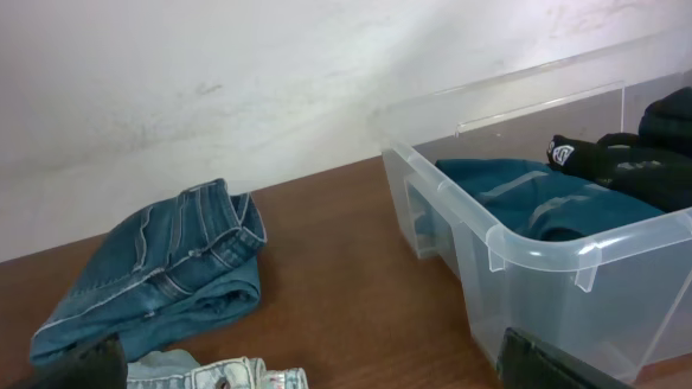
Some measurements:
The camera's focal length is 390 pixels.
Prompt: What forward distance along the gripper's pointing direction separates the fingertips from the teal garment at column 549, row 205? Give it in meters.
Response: 0.183 meters.

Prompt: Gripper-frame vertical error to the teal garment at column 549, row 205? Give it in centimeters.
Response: You'd move 4.5 centimeters down.

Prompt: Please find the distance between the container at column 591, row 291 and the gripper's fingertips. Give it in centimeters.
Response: Approximately 16.1 centimeters.

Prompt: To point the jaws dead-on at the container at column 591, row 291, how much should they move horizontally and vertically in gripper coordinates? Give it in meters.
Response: It's 0.134 meters right and 0.042 meters down.

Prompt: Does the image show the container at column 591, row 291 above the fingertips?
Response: Yes.

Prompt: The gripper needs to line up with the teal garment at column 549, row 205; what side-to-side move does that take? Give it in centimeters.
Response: For the teal garment at column 549, row 205: 17.2 centimeters right.

